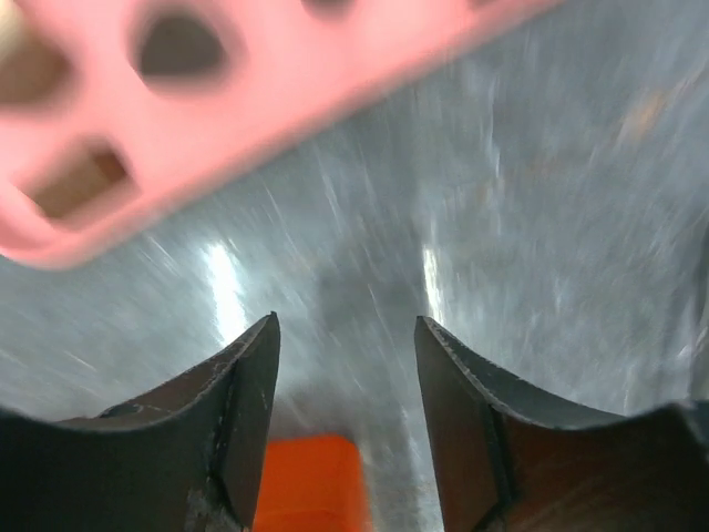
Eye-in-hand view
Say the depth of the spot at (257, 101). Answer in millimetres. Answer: Maybe 174 millimetres.
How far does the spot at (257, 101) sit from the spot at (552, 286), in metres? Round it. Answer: That's roughly 0.15 metres.
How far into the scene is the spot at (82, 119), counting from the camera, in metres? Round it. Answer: Looks like 0.18 metres.
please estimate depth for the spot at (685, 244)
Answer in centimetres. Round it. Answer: 18 centimetres from the camera.
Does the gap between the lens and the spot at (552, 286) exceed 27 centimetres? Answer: No
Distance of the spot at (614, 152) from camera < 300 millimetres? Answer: Yes
